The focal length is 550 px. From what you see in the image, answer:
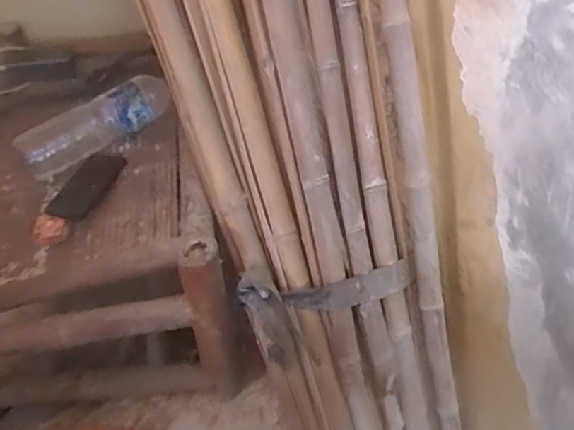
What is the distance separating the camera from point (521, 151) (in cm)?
64.6

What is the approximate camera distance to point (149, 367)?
1038mm

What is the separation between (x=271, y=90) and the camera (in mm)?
750

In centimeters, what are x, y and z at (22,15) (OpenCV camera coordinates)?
(-61.0, -45.9, 126.5)

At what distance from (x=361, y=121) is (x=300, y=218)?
6.54 inches

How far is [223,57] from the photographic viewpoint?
0.801 meters

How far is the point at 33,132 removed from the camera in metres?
0.973

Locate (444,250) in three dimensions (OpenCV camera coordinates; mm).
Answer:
(248, 56, 863)

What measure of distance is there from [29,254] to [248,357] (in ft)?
1.476

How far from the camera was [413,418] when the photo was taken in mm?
878

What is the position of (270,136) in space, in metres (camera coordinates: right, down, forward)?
(-0.023, -0.111, 0.775)

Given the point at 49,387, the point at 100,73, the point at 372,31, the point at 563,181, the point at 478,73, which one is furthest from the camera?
the point at 100,73

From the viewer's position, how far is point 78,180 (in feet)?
3.153

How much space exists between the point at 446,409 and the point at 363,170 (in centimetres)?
40.8

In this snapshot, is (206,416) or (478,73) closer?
(478,73)

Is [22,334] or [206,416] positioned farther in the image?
[206,416]

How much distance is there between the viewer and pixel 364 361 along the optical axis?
840 mm

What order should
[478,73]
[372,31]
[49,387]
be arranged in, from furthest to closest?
[49,387], [372,31], [478,73]

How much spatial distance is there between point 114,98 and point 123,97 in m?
0.017

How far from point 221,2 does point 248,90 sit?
0.425ft

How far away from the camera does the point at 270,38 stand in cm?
71.7

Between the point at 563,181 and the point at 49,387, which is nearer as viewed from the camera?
the point at 563,181

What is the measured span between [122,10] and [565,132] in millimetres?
1073
